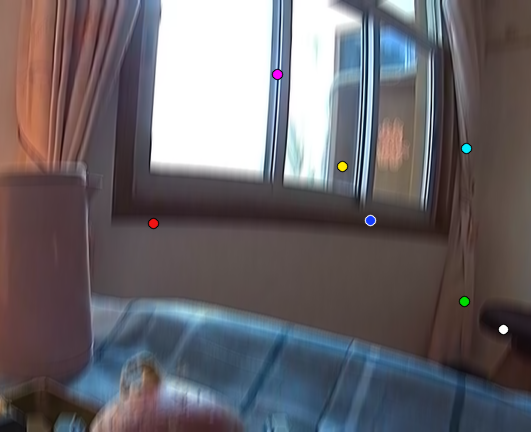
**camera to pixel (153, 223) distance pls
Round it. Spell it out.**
one hundred twenty-eight centimetres

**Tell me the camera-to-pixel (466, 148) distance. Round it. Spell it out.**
two hundred twenty-one centimetres

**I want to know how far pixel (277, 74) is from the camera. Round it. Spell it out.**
one hundred sixty centimetres

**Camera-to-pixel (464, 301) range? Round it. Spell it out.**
two hundred twenty-five centimetres

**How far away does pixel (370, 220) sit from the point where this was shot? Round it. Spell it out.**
one hundred ninety-one centimetres

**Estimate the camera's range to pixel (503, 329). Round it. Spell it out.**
one hundred seventy-six centimetres

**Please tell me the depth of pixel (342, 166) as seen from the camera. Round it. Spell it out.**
one hundred ninety-three centimetres

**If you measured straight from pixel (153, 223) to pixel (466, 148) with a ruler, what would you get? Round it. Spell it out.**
one hundred seventy-seven centimetres

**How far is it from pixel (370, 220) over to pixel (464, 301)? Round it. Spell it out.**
eighty-five centimetres

